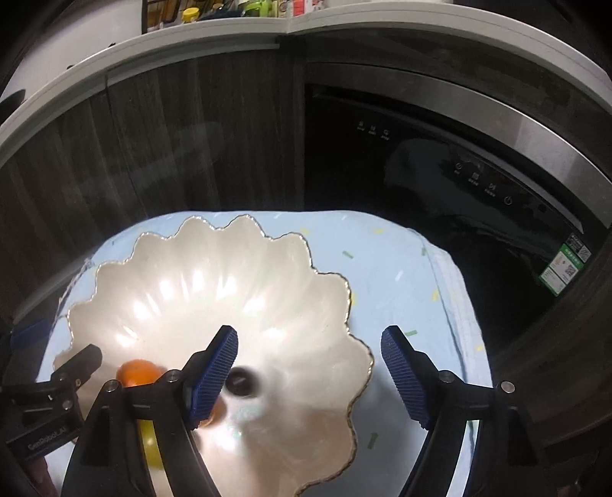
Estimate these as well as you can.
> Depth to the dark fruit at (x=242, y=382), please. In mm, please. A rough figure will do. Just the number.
168
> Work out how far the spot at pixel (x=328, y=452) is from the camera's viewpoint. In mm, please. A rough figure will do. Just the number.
107
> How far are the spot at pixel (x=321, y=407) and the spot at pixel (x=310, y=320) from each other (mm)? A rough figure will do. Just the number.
73
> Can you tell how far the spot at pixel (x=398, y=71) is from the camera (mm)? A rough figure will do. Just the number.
239
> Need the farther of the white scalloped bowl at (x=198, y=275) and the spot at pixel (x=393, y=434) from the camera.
white scalloped bowl at (x=198, y=275)
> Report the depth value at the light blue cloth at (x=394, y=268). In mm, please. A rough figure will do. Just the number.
266
